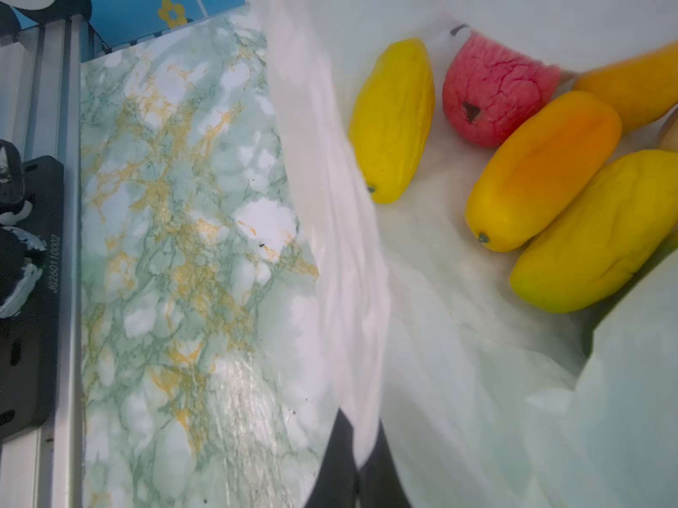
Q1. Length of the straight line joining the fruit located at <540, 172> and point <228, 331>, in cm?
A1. About 20.5 cm.

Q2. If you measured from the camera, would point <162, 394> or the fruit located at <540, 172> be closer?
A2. The fruit located at <540, 172> is closer.

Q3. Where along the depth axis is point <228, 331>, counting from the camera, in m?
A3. Looks like 0.186 m.

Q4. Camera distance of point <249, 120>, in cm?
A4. 25.1 cm from the camera.

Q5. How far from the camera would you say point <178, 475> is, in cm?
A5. The depth is 16.2 cm.

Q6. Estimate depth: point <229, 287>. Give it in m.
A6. I'd say 0.196 m.

